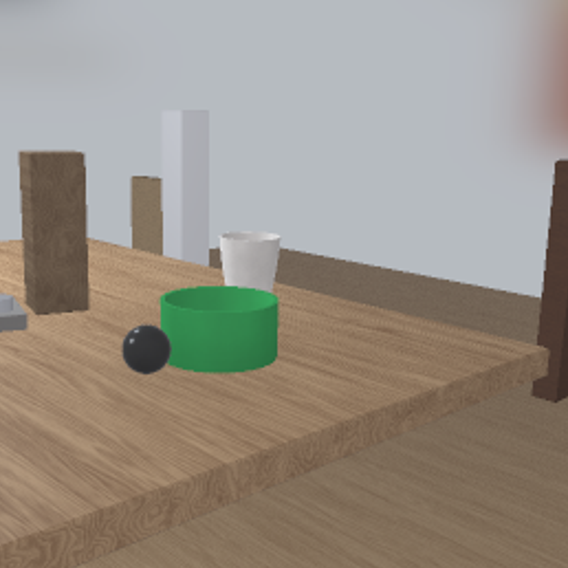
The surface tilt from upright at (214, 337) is 1 deg.
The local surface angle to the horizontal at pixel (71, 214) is 90 deg.
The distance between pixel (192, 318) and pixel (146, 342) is 1.8 in.
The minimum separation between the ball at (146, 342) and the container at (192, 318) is 0.3 in.
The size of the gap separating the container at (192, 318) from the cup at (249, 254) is 3.3 in.
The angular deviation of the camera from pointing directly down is 78 deg.
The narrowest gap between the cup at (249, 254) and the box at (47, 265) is 5.8 in.
